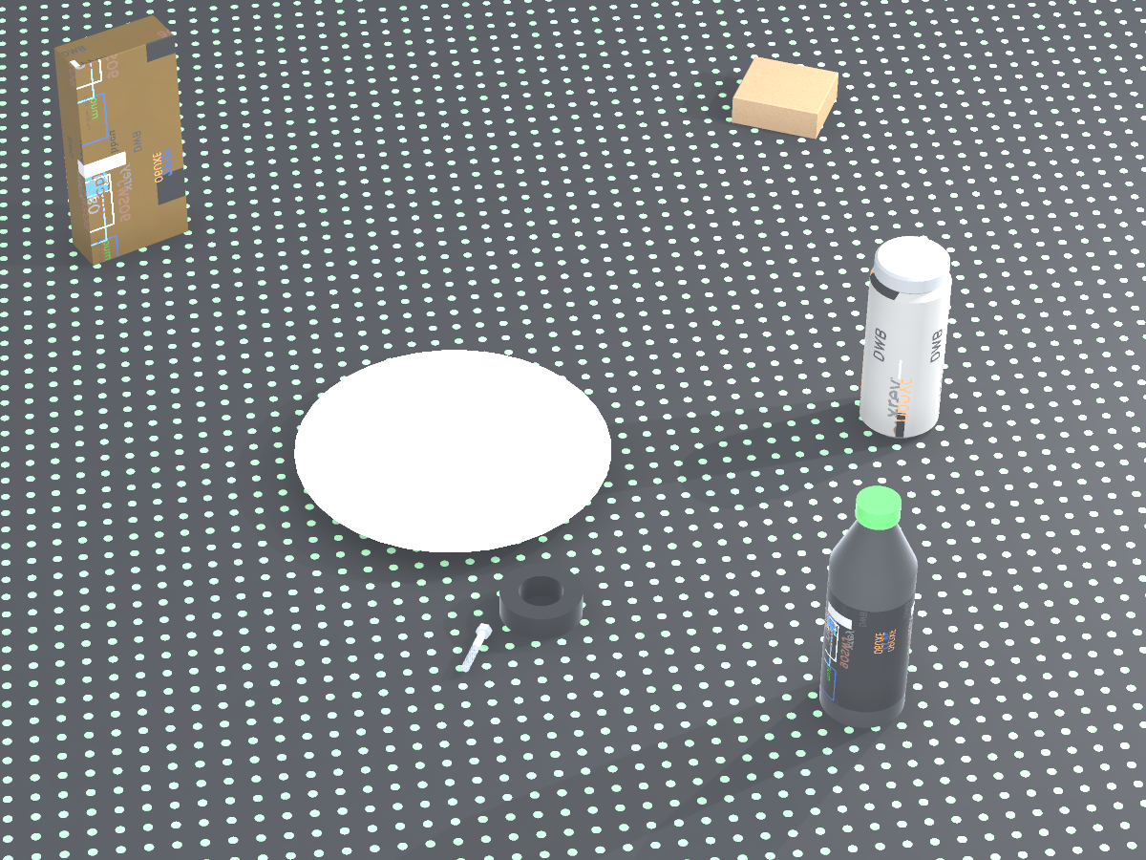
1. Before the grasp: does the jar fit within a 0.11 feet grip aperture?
no
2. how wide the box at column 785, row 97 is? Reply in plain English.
The box at column 785, row 97: about 0.3 feet.
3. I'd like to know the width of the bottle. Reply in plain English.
It's about 0.2 feet across.
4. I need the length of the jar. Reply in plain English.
Around 0.5 feet long.
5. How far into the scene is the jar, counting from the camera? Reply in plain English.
Close to 8.6 feet.
